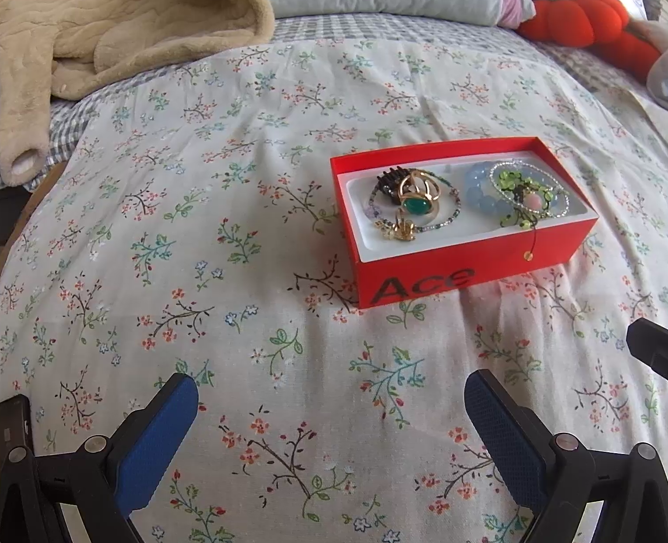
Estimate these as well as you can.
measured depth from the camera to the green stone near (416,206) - 196mm
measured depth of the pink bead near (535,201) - 173mm
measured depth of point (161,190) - 291mm
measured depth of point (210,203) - 276mm
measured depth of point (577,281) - 205mm
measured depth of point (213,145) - 336mm
